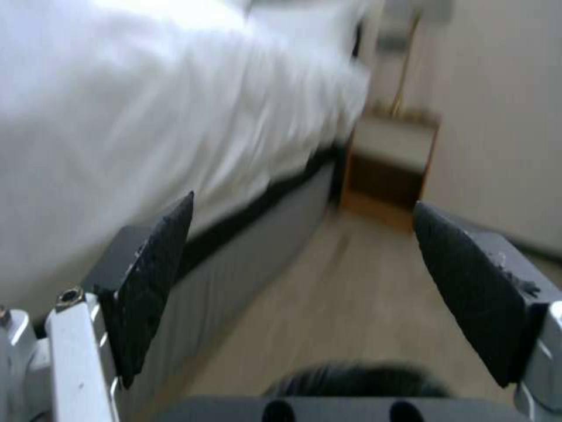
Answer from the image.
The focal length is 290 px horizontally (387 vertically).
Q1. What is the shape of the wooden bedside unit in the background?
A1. The wooden bedside unit is boxy and rectangular.

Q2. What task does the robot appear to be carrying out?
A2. Moving through a bedroom

Q3. Less than 40 centimeters between the lens and the spot at pixel <357, 381>? (yes/no)
A3. Yes.

Q4. distance from camera to the spot at <335, 89> in centimeters? Digits only.
A4. 115.0

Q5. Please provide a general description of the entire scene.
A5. The image is a blurry view of a bedroom, with an open two-fingered gripper in the foreground. A bed with white bedding stands on the left, and a wooden bedside unit is visible in the background against a pale wall. A dark object with a curved top edge is partly visible at the bottom.

Q6. In three-dimensional space, how far apart are the spot at pixel <357, 381> and the spot at <335, 89> in centimeters? Digits only.
A6. 98.7

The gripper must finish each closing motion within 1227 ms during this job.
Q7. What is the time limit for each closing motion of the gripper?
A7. The time limit for each closing motion is 1227 ms.

Q8. If you stretched a string from the spot at <118, 73> straight to the spot at <285, 356>, how long would it be in centimeters? Digits only.
A8. 60.9

